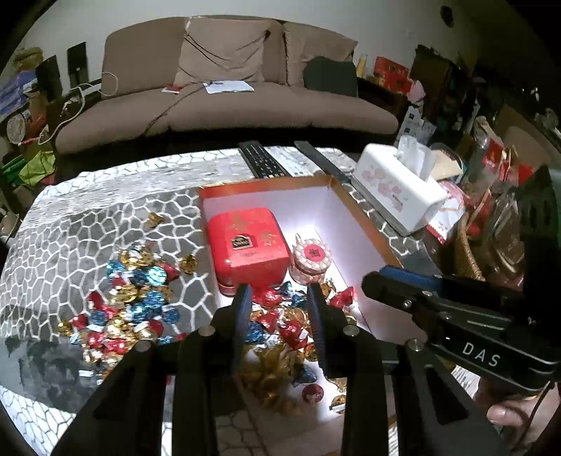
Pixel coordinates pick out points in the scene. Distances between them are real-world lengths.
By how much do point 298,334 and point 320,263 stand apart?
8.0 cm

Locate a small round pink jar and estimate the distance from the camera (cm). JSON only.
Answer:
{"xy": [312, 258], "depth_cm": 23.5}

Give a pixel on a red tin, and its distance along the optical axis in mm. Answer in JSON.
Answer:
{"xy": [247, 242], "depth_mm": 206}

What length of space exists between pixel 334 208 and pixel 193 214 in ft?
0.663

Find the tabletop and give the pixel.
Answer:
[88, 225]

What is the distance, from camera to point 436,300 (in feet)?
0.296

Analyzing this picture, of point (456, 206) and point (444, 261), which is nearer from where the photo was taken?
point (444, 261)

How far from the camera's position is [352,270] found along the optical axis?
0.246 meters

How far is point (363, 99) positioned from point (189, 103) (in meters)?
1.117

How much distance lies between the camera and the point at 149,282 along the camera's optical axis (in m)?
0.206

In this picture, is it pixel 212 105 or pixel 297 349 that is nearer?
pixel 297 349

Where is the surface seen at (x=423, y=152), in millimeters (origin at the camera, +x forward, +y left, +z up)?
(289, -244, 142)

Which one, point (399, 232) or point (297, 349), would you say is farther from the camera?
point (399, 232)

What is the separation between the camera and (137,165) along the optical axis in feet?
1.216

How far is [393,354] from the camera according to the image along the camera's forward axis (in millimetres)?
63

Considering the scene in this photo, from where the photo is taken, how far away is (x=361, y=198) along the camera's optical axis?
39.6 centimetres

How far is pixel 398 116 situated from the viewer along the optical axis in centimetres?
107.6

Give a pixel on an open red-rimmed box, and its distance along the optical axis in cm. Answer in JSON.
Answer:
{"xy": [337, 196], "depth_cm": 25.4}

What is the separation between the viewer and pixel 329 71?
3.484 ft

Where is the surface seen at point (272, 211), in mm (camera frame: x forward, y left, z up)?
(262, 9, 29)
